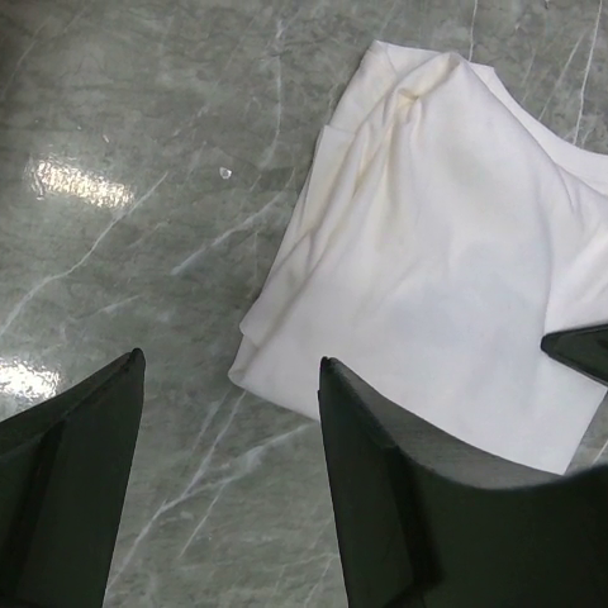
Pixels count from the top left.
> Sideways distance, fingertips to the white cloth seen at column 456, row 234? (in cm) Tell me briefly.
For the white cloth: 13.3 cm right.
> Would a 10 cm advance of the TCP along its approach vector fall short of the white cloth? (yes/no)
yes
